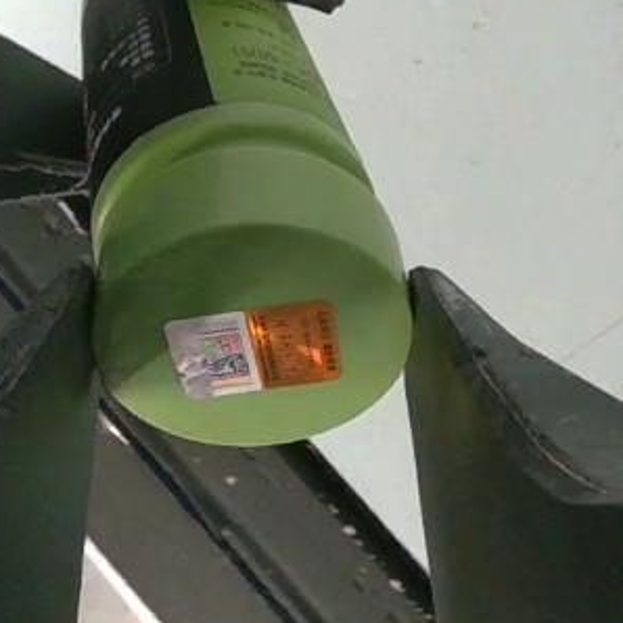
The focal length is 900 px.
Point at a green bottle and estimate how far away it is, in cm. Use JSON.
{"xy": [251, 297], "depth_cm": 12.7}
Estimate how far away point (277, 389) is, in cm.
13.4
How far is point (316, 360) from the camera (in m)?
0.132
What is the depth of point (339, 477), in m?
0.436
